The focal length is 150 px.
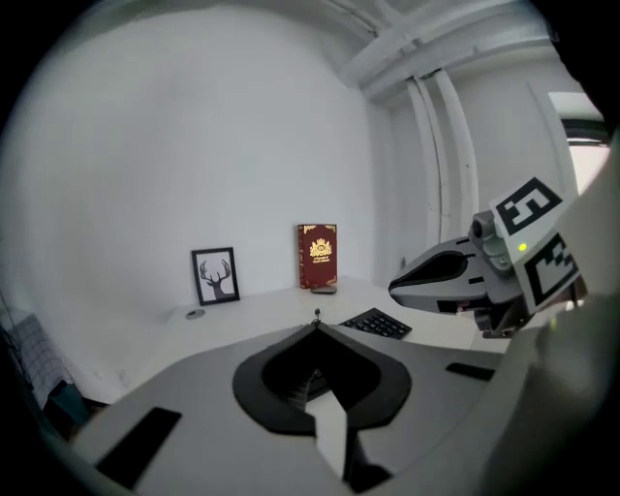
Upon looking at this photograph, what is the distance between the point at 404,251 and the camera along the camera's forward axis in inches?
39.40

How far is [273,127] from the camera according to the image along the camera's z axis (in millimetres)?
516

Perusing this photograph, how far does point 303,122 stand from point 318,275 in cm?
73.6

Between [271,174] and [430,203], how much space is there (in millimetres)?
797

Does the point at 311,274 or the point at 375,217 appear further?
the point at 375,217

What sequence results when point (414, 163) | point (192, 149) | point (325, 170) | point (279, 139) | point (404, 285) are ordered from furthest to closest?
1. point (414, 163)
2. point (325, 170)
3. point (279, 139)
4. point (192, 149)
5. point (404, 285)

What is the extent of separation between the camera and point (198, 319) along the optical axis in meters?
0.351

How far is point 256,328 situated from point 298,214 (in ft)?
1.534

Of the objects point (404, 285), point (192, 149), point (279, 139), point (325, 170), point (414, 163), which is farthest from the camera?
point (414, 163)

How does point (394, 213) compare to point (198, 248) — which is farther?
point (394, 213)

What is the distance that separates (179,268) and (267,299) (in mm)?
349

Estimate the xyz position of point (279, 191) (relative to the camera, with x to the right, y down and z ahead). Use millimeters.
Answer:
(-139, -244, 575)

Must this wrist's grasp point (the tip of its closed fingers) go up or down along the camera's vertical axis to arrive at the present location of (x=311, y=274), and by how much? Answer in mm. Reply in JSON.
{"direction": "down", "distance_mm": 53}

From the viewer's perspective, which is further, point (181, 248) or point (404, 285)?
point (181, 248)

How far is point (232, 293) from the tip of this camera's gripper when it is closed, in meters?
0.515

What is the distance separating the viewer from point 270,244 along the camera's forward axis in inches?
22.99

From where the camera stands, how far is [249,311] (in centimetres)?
42.5

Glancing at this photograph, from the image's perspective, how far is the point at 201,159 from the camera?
412mm

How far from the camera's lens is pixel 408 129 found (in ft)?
2.479

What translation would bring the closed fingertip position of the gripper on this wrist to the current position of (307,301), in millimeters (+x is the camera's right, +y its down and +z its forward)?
(-27, 127, 383)

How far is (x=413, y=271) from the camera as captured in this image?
15.7 centimetres

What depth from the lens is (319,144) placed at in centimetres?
62.9

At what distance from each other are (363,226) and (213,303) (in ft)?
2.685

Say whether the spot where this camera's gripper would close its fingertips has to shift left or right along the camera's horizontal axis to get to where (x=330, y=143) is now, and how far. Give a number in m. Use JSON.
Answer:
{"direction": "right", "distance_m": 0.084}

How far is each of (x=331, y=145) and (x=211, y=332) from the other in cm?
90.8

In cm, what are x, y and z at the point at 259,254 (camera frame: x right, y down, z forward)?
(-21.5, 1.7, 56.6)

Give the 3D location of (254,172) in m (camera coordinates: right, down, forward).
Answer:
(-0.231, -0.305, 0.516)
